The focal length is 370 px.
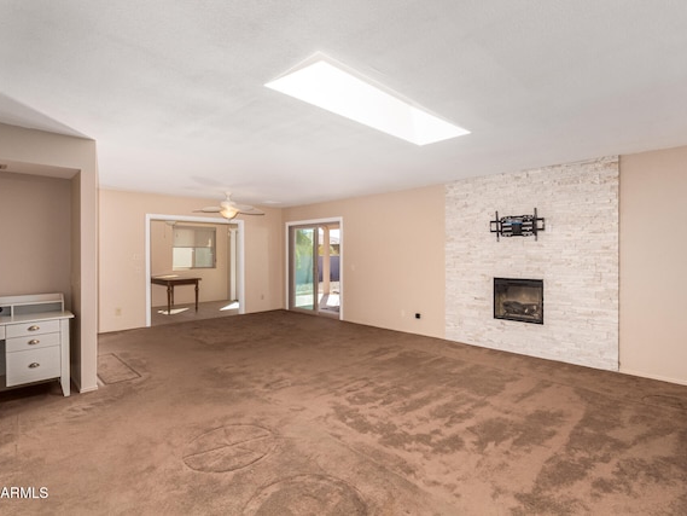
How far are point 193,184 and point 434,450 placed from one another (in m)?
5.28

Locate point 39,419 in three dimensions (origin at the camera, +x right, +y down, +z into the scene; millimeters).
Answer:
(-2519, 1340, 3079)

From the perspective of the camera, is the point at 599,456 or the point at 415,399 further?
the point at 415,399

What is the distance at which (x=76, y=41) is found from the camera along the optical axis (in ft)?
6.45

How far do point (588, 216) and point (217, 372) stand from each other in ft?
15.8

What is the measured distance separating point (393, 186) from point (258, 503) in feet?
16.7

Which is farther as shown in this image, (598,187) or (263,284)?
(263,284)

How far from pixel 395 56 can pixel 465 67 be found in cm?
46

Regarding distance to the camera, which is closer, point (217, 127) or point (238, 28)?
point (238, 28)

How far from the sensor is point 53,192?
4128mm

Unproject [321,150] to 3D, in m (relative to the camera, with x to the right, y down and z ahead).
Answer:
(-0.24, -1.18, 4.02)

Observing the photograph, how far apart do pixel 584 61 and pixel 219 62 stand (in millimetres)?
2151

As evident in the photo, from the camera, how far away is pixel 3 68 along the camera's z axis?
7.42 feet

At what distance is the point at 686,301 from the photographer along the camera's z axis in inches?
149

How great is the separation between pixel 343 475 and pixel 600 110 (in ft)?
10.8

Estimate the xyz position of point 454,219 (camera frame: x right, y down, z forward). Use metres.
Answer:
(1.76, -0.61, 5.77)

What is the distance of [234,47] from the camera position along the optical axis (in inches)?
79.2

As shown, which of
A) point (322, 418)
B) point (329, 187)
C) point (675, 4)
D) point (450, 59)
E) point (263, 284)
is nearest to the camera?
point (675, 4)

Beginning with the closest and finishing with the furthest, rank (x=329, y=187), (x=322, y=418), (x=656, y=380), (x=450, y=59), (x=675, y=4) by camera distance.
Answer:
1. (x=675, y=4)
2. (x=450, y=59)
3. (x=322, y=418)
4. (x=656, y=380)
5. (x=329, y=187)

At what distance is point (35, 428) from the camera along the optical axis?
2.93m

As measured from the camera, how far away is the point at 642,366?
409 centimetres

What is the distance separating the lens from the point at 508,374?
13.8 feet

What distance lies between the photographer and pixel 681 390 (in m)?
3.64
